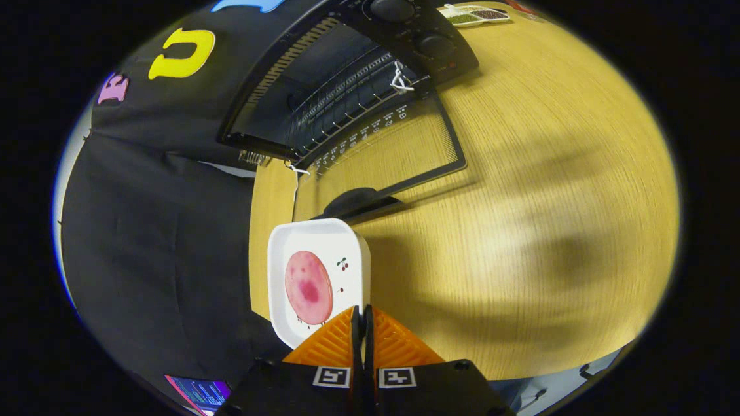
Q: From this vantage point, how far off is the spot at column 351, row 174?
A: ~279 mm
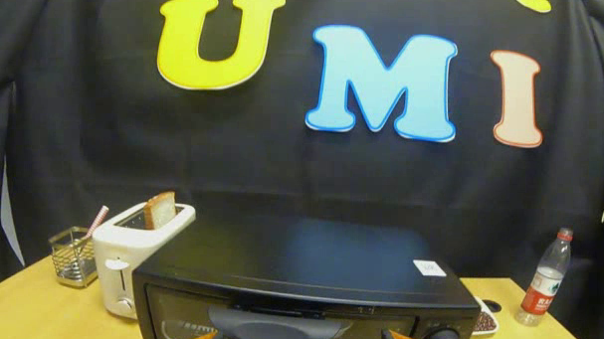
Q: From this vantage point, how far off is the spot at column 271, row 86?
A: ~757 mm
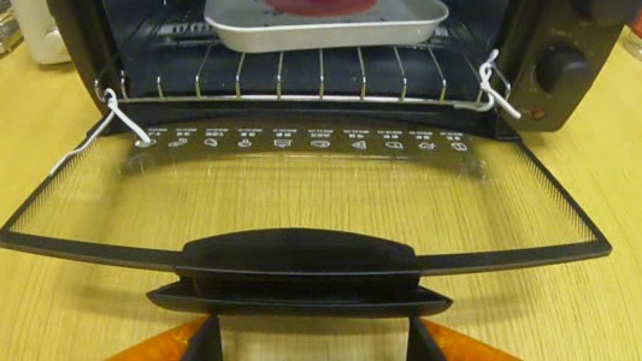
Q: From this vantage point, how far off is the spot at column 529, row 77?
A: ~203 mm
